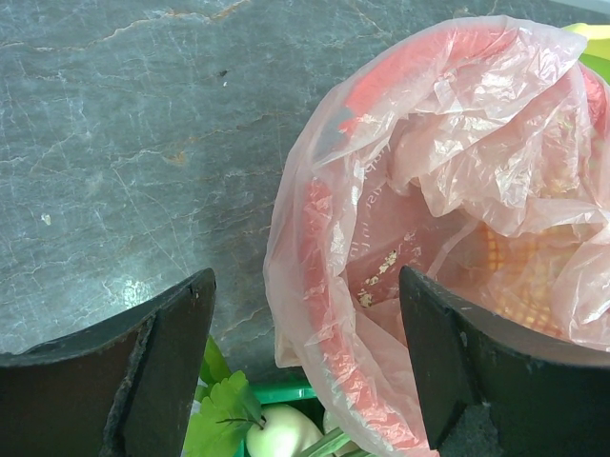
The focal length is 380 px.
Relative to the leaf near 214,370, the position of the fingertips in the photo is higher.
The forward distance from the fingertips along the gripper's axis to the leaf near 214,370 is 0.6 inches.
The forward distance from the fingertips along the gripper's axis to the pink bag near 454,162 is 4.5 inches.
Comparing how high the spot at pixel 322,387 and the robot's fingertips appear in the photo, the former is lower.
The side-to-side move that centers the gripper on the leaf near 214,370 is 2.6 inches left.
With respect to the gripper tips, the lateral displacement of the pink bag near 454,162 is 3.9 inches right.
